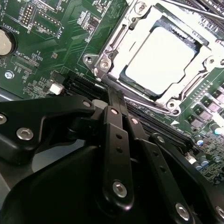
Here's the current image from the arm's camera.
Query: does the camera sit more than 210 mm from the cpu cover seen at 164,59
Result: No.
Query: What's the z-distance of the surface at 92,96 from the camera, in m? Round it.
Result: 0.16 m.
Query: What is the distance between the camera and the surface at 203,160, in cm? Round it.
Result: 21 cm.
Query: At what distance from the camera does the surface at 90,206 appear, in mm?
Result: 61 mm.
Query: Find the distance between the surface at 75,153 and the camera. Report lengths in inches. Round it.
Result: 3 in.
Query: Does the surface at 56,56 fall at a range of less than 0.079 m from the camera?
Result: No.
